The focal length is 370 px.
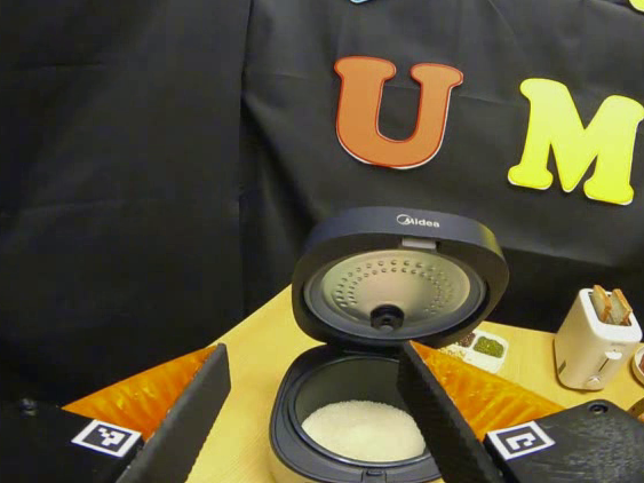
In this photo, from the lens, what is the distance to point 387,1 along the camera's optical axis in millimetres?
724

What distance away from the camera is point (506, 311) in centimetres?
85.6

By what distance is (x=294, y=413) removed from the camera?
34.2 cm

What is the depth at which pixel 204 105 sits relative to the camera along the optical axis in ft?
2.642

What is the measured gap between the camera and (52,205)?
61.1 cm

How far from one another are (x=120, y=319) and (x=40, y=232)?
0.335 meters

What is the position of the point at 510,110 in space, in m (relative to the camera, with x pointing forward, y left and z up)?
(0.724, -0.447, 0.337)

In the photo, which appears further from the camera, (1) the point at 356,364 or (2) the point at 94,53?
(2) the point at 94,53

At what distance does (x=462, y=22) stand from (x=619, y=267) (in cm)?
80.7

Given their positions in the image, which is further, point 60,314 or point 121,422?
point 60,314

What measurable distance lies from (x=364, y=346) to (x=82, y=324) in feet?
2.336

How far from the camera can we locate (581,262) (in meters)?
0.752

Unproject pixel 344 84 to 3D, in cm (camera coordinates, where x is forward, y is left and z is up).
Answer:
(83.6, -5.7, 44.6)

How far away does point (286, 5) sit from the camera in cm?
77.5

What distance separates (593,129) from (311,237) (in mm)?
777

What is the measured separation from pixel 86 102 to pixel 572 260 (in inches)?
46.88

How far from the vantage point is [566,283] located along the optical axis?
2.558 ft

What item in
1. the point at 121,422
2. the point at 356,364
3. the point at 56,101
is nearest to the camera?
the point at 121,422

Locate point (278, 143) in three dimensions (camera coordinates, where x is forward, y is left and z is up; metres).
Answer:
(0.919, 0.115, 0.289)

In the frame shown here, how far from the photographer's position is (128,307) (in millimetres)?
834

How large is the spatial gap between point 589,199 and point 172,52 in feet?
3.523

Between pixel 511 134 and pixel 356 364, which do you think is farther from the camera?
pixel 511 134

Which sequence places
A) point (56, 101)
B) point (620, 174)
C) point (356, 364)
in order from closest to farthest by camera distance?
point (356, 364), point (56, 101), point (620, 174)
